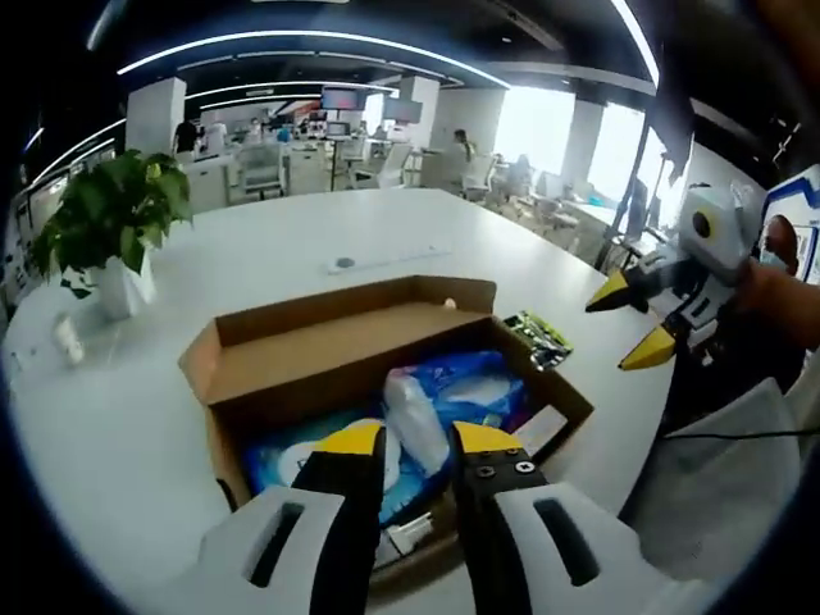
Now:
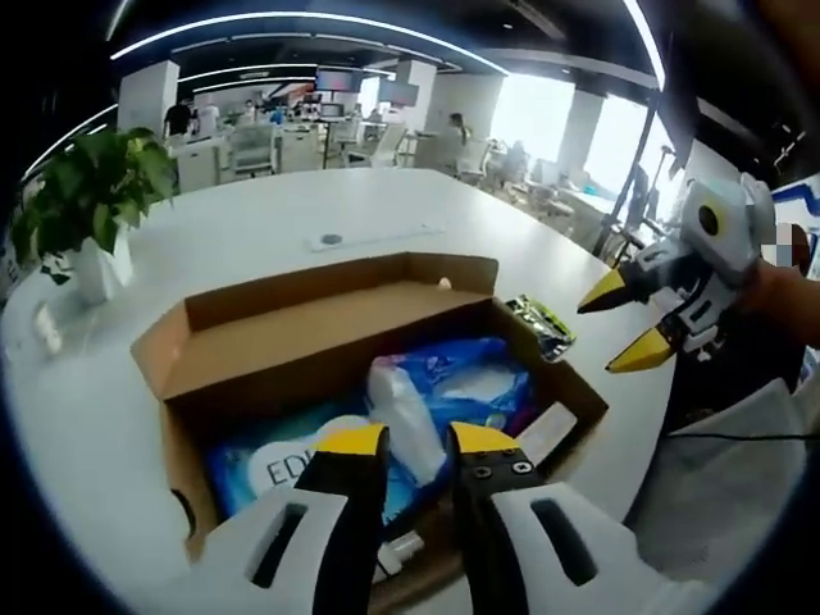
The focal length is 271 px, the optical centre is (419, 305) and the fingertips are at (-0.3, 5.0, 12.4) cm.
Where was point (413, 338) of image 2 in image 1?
[422, 353]
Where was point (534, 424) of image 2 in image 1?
[528, 423]
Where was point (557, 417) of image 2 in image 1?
[549, 417]
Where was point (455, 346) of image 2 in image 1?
[458, 358]
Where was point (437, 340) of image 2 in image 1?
[443, 353]
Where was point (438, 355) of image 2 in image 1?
[443, 366]
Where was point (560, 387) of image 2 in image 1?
[552, 393]
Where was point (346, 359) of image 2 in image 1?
[365, 370]
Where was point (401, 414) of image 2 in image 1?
[412, 416]
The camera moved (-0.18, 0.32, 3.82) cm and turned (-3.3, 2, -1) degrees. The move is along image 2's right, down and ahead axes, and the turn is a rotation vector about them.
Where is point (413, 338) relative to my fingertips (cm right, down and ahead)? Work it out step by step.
Match in image 1: (422, 353)
Lens distortion: small
With the camera's turn undone = (422, 353) rotated by (3.3, -2, 1) degrees = (412, 337)
Shift in x = 412 − 413 = -1 px, too small to triangulate
Estimated depth ≈ 21.7 cm
Right of the camera = (x − centre x) × depth ÷ focal length = (413 − 419) × 21.7 ÷ 271 = -0.5 cm
Down from the camera = (y − centre y) × depth ÷ focal length = (338 − 305) × 21.7 ÷ 271 = 2.6 cm
Offset = (right, down, depth) − fingertips = (-0.5, 2.6, 21.7) − (-0.3, 5.0, 12.4) = (-0.2, -2.4, 9.3) cm
Would closing now pinch that exact spot? no
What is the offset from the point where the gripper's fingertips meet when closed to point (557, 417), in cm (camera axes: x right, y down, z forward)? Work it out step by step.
Match in image 1: (549, 417)
Lens distortion: too large to triangulate
Estimated depth ≈ 18.5 cm
Right of the camera ≈ 11.2 cm
Down from the camera ≈ 9.0 cm
Offset = (right, down, depth) − fingertips = (11.2, 9.0, 18.5) − (-0.3, 5.0, 12.4) = (11.5, 4.0, 6.1) cm
Would closing now pinch that exact spot? no
